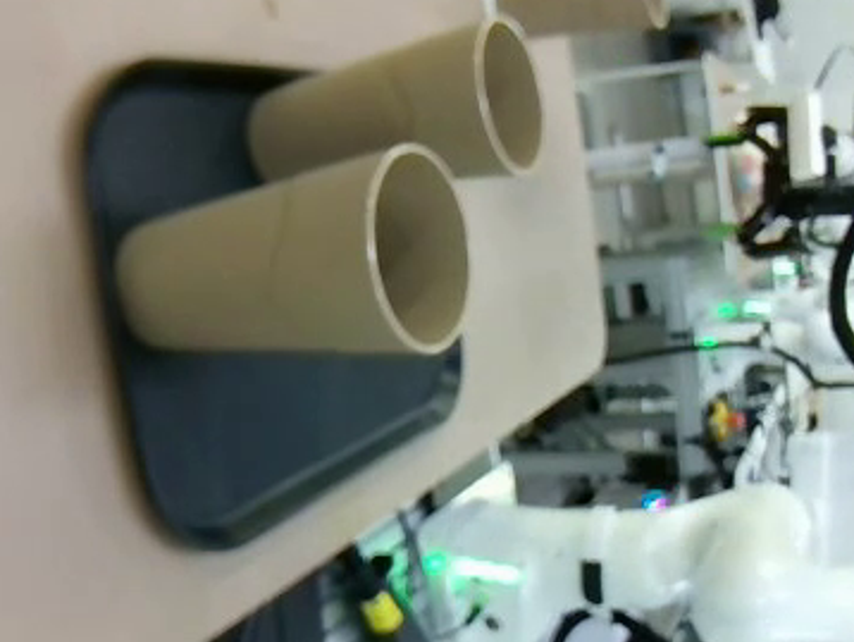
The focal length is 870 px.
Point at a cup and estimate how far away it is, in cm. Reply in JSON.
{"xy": [337, 258], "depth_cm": 32.3}
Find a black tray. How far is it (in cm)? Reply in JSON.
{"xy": [242, 433], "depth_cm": 48.5}
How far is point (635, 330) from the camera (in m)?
2.432
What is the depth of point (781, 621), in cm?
79.4
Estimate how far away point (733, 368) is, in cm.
227.1
